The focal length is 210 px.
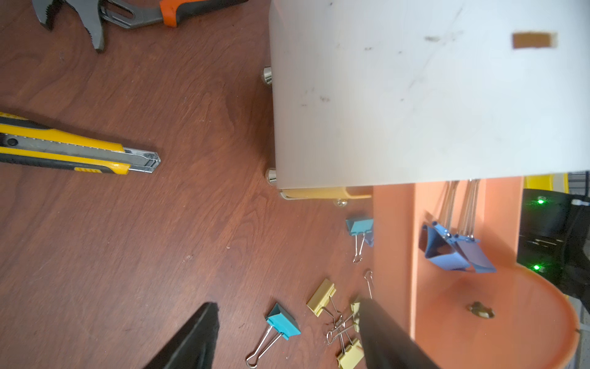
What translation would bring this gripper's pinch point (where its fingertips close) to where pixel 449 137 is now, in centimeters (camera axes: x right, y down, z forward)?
(7.4, -7.3, 0.2)

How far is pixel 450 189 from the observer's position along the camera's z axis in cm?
18.4

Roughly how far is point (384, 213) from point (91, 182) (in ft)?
0.86

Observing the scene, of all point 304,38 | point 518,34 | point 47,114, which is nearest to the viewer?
point 518,34

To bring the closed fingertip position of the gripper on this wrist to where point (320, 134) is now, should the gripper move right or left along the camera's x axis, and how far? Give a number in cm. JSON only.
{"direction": "right", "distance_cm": 2.0}

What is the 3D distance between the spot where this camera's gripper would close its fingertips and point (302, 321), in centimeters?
27.3

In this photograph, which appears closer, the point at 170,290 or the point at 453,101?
the point at 453,101

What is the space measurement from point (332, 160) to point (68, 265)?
25.6 centimetres

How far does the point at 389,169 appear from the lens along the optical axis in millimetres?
108

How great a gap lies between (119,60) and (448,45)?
10.88 inches

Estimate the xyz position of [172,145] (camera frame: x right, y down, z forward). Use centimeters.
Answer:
(-13.3, -4.6, 23.3)

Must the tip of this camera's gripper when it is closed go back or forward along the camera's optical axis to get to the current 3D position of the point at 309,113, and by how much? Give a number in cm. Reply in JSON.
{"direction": "forward", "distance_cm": 5.0}

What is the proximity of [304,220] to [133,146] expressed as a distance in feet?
0.76

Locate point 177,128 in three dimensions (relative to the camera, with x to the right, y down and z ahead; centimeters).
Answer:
(-12.9, -6.4, 23.5)

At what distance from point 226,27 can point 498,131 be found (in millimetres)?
293

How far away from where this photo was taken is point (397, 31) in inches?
4.12

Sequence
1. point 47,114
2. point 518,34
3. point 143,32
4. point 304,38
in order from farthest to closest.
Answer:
point 143,32, point 47,114, point 304,38, point 518,34

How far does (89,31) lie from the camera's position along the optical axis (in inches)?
7.47

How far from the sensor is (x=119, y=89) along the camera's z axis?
0.21 metres

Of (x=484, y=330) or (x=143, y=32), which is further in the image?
(x=143, y=32)

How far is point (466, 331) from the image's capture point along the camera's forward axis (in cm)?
15.5

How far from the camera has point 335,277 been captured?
35.8cm

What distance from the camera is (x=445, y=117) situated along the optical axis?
9.8 centimetres

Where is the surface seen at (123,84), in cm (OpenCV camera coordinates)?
(-17.0, -10.0, 21.0)

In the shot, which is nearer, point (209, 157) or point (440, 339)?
point (440, 339)

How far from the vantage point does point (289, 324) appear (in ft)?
0.96

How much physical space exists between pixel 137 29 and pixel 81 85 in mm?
77
